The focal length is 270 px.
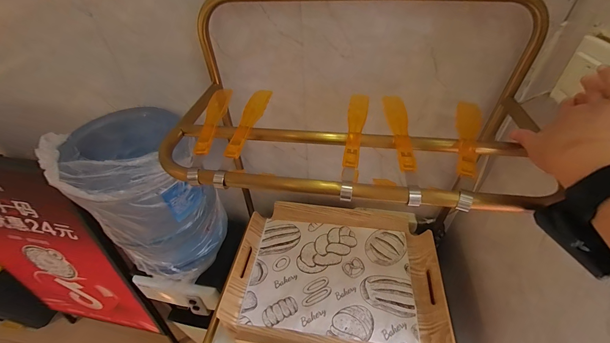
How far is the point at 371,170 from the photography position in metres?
0.645

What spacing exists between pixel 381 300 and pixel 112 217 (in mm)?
547

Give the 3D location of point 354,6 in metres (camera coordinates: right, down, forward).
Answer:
(0.077, -0.259, 0.420)

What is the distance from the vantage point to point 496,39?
0.422 m

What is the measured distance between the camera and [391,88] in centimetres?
51.8

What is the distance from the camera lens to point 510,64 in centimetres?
43.9

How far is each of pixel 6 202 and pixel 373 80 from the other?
1.014 metres

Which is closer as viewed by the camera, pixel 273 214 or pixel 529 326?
pixel 529 326

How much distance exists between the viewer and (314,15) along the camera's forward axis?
0.439 meters

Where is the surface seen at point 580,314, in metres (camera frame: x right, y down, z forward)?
(0.343, 0.179, 0.335)

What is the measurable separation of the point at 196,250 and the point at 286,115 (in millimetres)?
389

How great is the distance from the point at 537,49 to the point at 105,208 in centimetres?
72.7

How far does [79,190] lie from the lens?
422 millimetres

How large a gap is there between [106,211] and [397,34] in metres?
0.584

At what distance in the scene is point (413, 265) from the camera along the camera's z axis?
0.611 metres

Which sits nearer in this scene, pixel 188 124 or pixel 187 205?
pixel 188 124

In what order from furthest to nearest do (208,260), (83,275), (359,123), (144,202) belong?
(83,275) → (208,260) → (144,202) → (359,123)

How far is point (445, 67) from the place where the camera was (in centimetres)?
47.0

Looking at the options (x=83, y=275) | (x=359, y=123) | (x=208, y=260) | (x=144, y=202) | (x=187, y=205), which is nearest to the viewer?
(x=359, y=123)

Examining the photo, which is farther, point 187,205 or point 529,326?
point 187,205

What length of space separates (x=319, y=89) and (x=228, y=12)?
209 mm

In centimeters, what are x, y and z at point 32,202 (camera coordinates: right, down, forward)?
(-76.2, 8.8, 75.1)

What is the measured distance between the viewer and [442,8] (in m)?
0.409
